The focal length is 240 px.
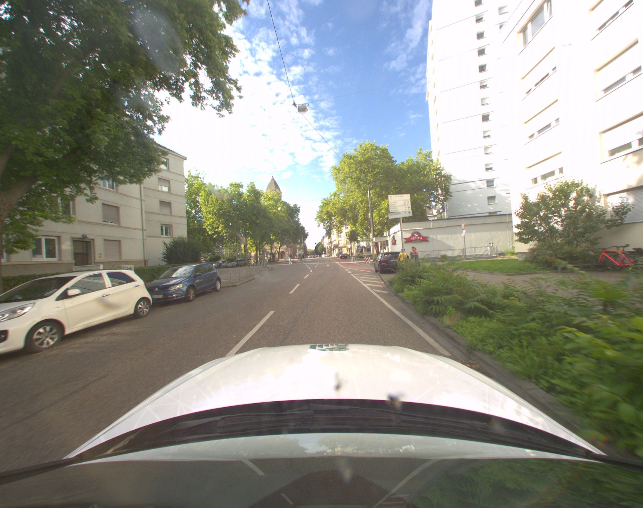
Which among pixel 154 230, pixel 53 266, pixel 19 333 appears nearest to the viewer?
pixel 19 333

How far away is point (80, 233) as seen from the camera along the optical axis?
59.6 feet

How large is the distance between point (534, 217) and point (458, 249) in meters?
15.3

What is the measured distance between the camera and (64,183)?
876cm

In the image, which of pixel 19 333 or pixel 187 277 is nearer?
pixel 19 333

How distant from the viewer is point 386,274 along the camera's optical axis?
1491cm

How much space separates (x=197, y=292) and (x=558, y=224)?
55.8 feet

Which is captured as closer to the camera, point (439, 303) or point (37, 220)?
point (439, 303)

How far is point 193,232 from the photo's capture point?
175 ft

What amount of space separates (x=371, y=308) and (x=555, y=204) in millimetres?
11558

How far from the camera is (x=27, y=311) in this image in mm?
4442

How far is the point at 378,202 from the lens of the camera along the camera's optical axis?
3551cm

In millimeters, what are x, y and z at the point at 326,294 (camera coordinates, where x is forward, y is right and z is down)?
(9079, 26, 1549)

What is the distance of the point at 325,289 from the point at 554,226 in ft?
39.7

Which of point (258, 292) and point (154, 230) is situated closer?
point (258, 292)

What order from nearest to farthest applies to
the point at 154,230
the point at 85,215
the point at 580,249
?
1. the point at 580,249
2. the point at 85,215
3. the point at 154,230

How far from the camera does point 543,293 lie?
3704mm

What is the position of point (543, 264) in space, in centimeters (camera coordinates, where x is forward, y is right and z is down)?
(1069, 966, 50)

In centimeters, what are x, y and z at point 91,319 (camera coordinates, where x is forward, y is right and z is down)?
(552, -537, 152)

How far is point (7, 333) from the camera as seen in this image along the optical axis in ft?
13.7

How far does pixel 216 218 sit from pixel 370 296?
4443 cm

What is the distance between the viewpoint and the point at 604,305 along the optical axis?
8.43 ft

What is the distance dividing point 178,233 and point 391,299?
114ft
